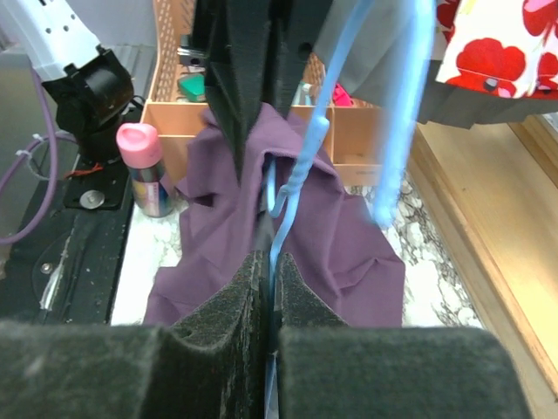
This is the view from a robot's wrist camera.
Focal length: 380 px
<question>Where along the depth axis is the spot at (514,90), counting from the camera (millimetres)? Leave out the unit.</question>
<answer>291</answer>
<question>Pick the nearer of the spot at (409,250) and the spot at (487,310).</question>
<answer>spot at (487,310)</answer>
<question>I need to know which of the spot at (40,166) and the spot at (259,191) is farther from the camera.</question>
<answer>spot at (40,166)</answer>
<question>In this picture, how far from the camera is the spot at (201,39) (millimetres)? Leave out the unit.</question>
<answer>227</answer>
<question>Along the viewing direction, how far away is the spot at (210,176) (millimetres)? Leave out the unit.</question>
<answer>263</answer>
